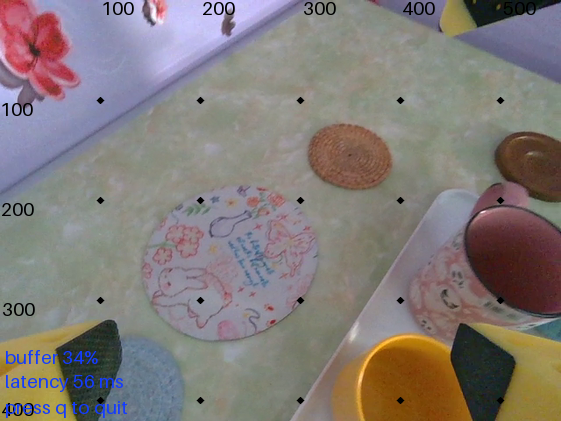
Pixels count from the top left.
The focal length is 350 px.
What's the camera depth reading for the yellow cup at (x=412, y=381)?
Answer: 28.7 cm
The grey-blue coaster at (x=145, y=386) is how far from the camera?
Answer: 29.3 cm
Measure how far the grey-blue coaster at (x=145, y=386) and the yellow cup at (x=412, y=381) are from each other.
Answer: 22.7 cm
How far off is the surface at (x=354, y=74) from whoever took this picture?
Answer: 53.6 cm
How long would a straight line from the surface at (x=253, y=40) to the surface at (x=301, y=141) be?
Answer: 23.5 cm
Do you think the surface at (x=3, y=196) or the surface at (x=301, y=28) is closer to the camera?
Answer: the surface at (x=3, y=196)
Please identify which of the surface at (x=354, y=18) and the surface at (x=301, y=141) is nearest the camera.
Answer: the surface at (x=301, y=141)
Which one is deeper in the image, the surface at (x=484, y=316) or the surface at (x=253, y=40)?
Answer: the surface at (x=253, y=40)
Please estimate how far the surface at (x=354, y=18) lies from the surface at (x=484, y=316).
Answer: 56.4 cm
